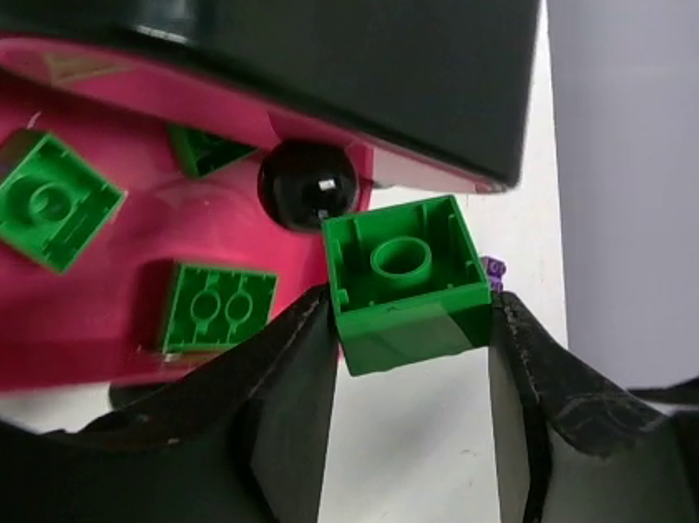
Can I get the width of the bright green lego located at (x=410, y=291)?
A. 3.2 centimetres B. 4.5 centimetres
A
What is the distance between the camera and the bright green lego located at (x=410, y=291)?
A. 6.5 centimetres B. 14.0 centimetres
B
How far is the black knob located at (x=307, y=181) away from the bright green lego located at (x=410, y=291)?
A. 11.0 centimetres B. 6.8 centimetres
B
